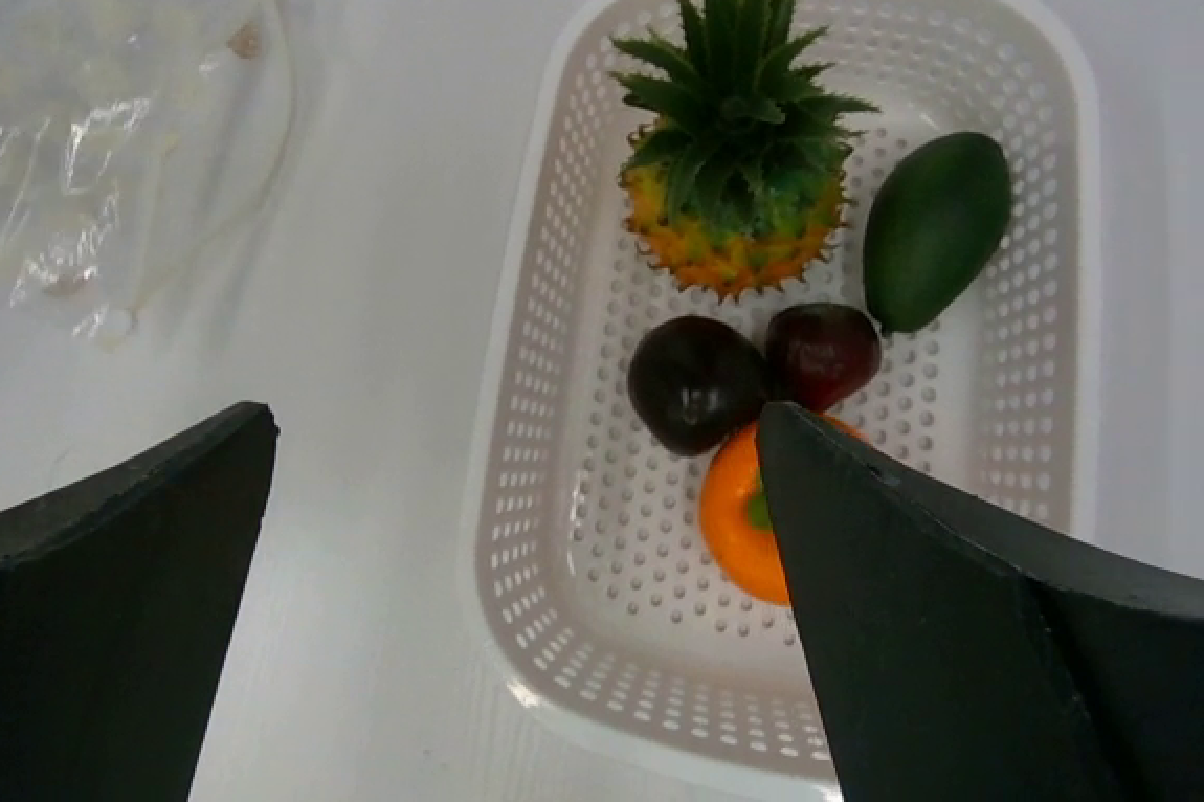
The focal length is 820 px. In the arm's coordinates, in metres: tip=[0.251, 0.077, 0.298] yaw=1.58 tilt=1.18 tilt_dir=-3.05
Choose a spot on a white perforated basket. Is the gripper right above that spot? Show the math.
White perforated basket: at (620, 635)
Going straight down, the gripper lands at: (618, 510)
Gap right in the image: about -0.001 m
Gap up in the image: about -0.059 m
Image right, in the arm's axes = (cos(yaw), sin(yaw)) = (cos(1.58), sin(1.58)) = (-0.009, 1.000)
Image up, in the arm's axes = (-sin(yaw), cos(yaw)) = (-1.000, -0.009)
Move = gap right * image right + gap up * image up = -0.001 * (-0.009, 1.000) + (-0.059) * (-1.000, -0.009) = (0.059, 0.000) m
New position = tip + move = (0.251, 0.077) + (0.059, 0.000) = (0.310, 0.077) m
Distance to move = sqrt(0.059^2 + 0.000^2) = 0.059 m
Lined up (within 0.02 m)? 0.059 >= 0.02, so no
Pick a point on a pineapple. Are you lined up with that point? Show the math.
Pineapple: at (731, 179)
Going straight down, the gripper lands at: (618, 510)
Gap right in the image: about 0.054 m
Gap up in the image: about 0.114 m
Image right, in the arm's axes = (cos(yaw), sin(yaw)) = (cos(1.58), sin(1.58)) = (-0.009, 1.000)
Image up, in the arm's axes = (-sin(yaw), cos(yaw)) = (-1.000, -0.009)
Move = gap right * image right + gap up * image up = 0.054 * (-0.009, 1.000) + 0.114 * (-1.000, -0.009) = (-0.114, 0.053) m
New position = tip + move = (0.251, 0.077) + (-0.114, 0.053) = (0.137, 0.130) m
Distance to move = sqrt((-0.114)^2 + 0.053^2) = 0.126 m
Lined up (within 0.02 m)? 0.126 >= 0.02, so no
